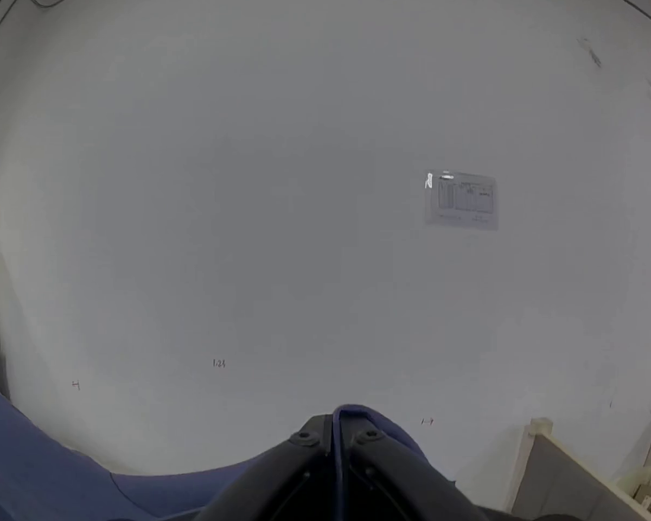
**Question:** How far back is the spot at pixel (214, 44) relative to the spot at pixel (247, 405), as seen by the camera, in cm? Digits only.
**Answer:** 12.7

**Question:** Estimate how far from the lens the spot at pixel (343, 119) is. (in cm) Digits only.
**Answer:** 85.7

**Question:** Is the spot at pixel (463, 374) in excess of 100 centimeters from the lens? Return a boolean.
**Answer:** false

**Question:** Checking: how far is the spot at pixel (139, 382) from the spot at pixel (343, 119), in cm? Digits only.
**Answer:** 104.3

